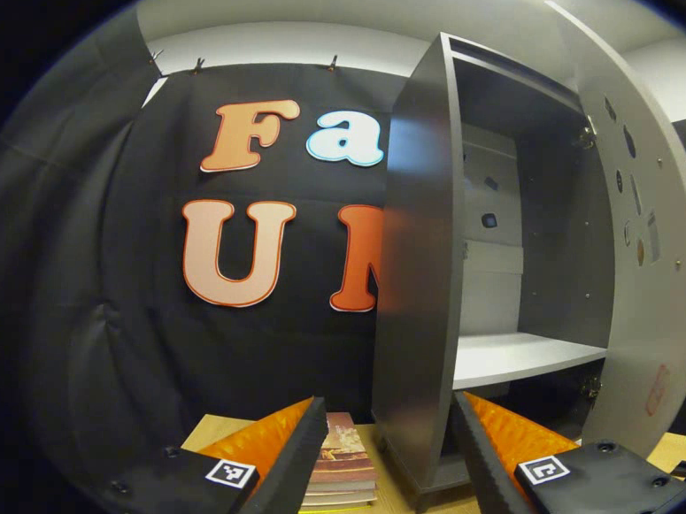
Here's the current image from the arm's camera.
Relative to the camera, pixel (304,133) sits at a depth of 78.1 centimeters.
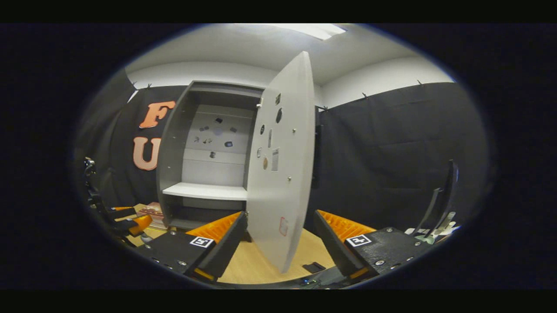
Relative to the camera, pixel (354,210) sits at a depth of 85.7 centimeters.
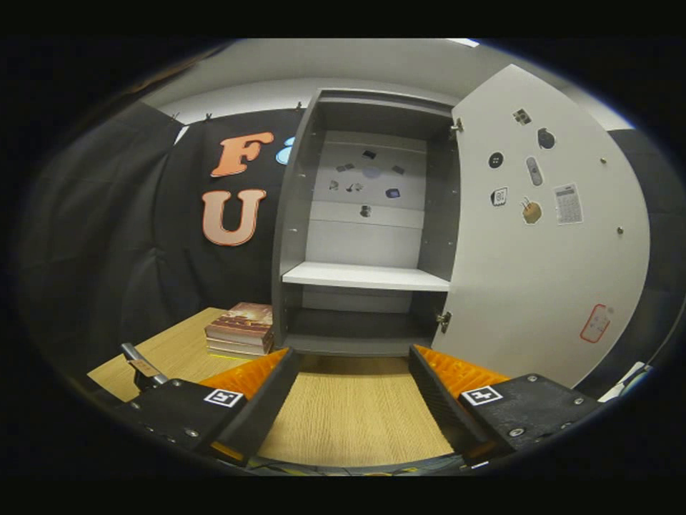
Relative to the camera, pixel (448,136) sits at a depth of 49.6 centimeters.
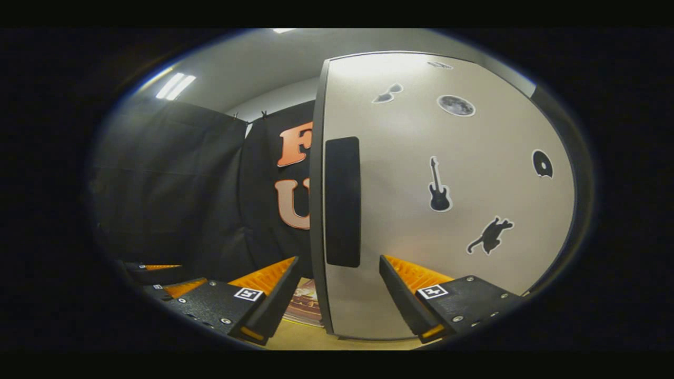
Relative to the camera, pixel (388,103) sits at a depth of 16.0 centimeters.
